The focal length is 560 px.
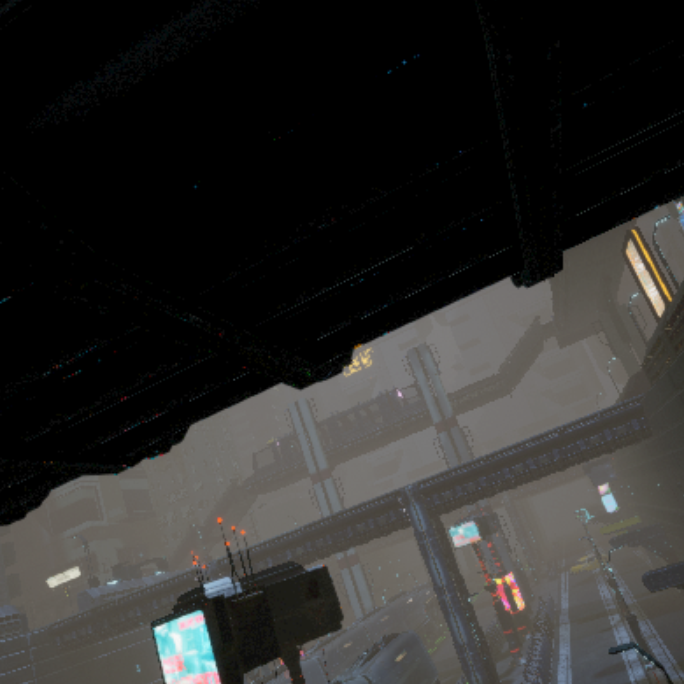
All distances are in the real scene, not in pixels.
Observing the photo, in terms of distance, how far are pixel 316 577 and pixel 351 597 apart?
45127 millimetres

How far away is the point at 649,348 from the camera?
78.0 feet

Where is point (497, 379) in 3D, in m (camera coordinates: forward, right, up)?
(53.46, 15.09, -3.96)

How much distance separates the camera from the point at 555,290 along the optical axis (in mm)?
44868

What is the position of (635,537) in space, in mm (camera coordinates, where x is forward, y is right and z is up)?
(36309, 20302, -13618)

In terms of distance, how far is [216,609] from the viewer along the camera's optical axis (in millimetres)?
8657

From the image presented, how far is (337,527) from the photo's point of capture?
30.8 meters

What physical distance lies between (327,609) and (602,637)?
28884 mm

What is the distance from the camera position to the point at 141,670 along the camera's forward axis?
41.3 m

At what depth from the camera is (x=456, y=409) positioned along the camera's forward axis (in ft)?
184

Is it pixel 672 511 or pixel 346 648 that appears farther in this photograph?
pixel 346 648

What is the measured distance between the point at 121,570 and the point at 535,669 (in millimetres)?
36987

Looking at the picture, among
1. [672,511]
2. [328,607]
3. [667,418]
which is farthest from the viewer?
[672,511]

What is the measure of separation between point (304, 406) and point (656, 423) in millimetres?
39229

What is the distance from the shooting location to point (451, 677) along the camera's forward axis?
3931 cm

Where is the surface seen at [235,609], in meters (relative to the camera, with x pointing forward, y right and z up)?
(9.07, -1.78, -4.54)

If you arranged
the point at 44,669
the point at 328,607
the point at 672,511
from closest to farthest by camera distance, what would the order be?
the point at 328,607
the point at 672,511
the point at 44,669

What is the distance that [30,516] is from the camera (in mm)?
72555

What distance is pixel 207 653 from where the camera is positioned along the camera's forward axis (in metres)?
8.79

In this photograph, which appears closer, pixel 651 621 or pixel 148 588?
pixel 651 621

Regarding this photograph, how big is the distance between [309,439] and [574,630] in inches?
1262

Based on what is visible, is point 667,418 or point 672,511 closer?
point 667,418

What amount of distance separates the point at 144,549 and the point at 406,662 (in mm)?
57357
